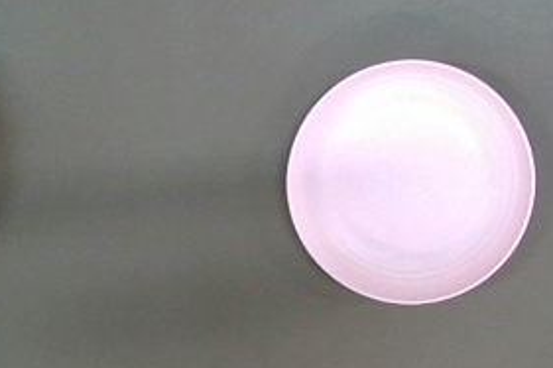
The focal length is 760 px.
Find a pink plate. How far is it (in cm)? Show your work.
Pixel: (410, 180)
Edge pixels: (288, 183), (534, 183)
Size in pixels = 534 - 288 = 246 px
Actual size ≈ 19.5 cm
Distance from the camera = focal length × actual size / size in pixels = 760 × 19.5 / 246 = 60.2 cm
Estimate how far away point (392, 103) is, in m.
0.60
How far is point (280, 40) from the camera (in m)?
0.61
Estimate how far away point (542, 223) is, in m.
0.63
